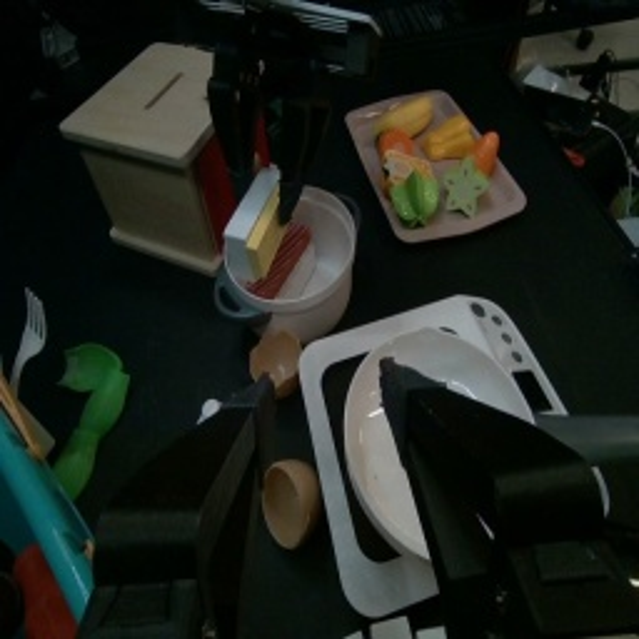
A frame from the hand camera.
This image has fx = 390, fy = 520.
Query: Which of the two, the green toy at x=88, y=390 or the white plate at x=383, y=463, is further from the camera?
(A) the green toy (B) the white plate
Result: A
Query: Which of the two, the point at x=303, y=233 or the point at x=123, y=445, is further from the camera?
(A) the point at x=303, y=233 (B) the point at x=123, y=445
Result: A
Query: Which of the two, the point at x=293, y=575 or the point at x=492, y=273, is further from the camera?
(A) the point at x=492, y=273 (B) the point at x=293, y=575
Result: A
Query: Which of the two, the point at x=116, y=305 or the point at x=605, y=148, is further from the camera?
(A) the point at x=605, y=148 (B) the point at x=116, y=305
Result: A
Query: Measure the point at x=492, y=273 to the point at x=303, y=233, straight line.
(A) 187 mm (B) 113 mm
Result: A
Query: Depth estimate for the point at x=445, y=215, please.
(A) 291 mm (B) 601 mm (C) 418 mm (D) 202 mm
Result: C
